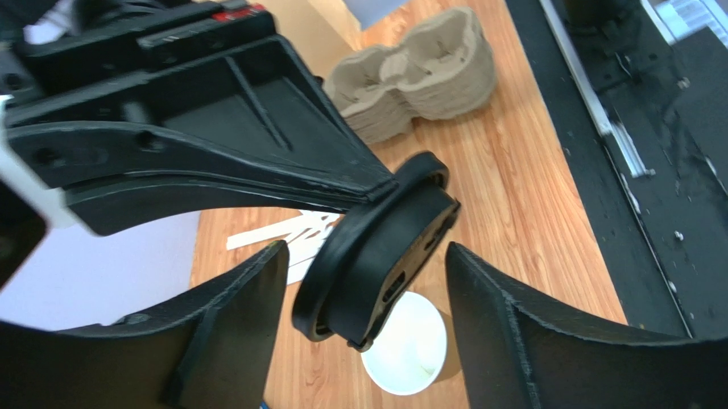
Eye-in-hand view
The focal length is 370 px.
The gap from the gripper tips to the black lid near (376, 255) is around 3cm.
